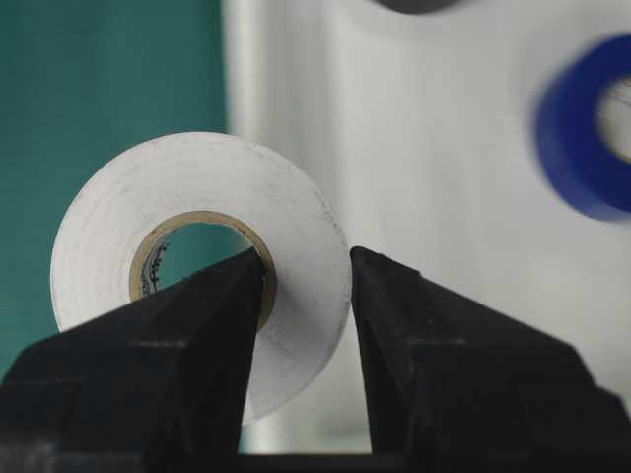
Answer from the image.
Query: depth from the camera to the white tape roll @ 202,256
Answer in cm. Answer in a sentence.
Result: It's 24.1 cm away.
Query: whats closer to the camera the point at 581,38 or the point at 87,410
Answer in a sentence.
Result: The nearer one is the point at 87,410.
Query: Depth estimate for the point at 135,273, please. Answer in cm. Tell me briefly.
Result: Estimated at 15.8 cm.
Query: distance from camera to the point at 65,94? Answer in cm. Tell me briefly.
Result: Around 24.4 cm.
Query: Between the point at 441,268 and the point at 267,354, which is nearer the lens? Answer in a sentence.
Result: That's the point at 267,354.
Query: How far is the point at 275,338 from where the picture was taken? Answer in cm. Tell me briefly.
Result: Somewhere near 16.1 cm.
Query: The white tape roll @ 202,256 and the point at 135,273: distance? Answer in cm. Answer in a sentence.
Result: It comes to 8.4 cm.
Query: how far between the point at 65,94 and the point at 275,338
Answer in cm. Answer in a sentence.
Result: The distance is about 14.4 cm.
